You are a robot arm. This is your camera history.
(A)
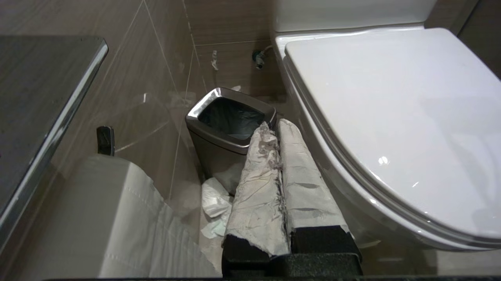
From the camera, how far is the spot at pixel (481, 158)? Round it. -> 38cm
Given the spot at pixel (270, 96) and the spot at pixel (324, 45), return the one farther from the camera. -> the spot at pixel (270, 96)
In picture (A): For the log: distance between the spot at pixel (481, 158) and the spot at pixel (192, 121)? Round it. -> 61cm
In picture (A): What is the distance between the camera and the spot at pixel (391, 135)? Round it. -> 42cm
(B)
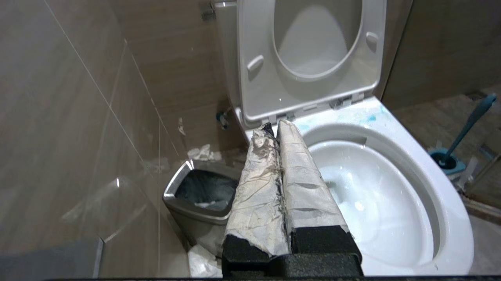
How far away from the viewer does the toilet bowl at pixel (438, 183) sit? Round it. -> 52cm
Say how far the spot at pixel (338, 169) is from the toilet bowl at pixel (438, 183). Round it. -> 25cm
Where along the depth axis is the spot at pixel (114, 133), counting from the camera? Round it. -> 58cm
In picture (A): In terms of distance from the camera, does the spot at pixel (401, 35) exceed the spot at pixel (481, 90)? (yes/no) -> yes
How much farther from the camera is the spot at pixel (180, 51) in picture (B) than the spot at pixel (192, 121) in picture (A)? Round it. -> 21cm
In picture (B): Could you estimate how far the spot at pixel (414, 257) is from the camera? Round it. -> 50cm
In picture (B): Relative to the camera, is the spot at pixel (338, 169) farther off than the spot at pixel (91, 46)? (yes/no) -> yes
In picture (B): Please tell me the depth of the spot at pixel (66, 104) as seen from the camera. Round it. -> 41cm
